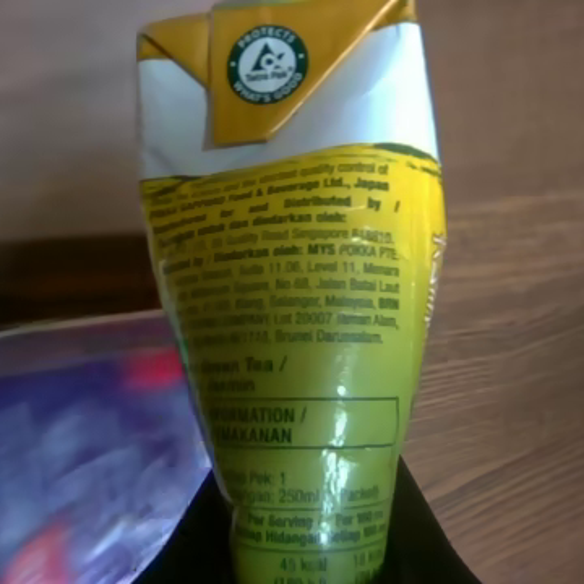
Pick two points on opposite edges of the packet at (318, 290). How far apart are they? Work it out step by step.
Real size ≈ 3.4 cm
Endpoints: (165, 305), (436, 280)
Size in pixels = √((436 - 165)² + (305 - 280)²) = 272 px
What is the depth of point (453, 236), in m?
0.293
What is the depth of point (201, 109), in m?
0.065
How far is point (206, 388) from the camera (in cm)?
6.2
